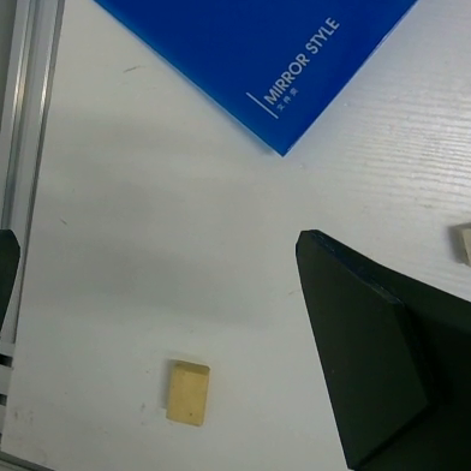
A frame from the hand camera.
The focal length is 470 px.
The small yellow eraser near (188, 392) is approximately 2.2 cm in width.
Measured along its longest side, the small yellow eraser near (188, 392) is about 3.5 cm.
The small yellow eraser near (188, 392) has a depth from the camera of 27.3 cm.
